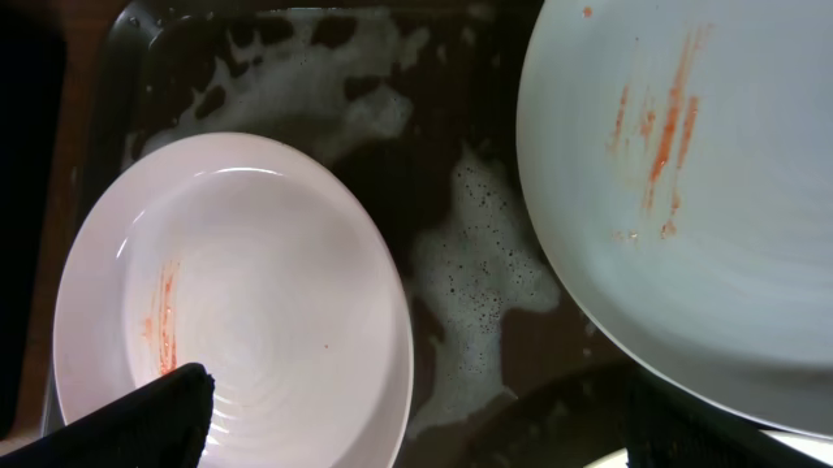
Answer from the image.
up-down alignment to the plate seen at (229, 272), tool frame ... 3.1 cm down
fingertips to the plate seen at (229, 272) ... 14.1 cm
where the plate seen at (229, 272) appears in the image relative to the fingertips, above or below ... above
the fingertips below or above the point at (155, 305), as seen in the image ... below
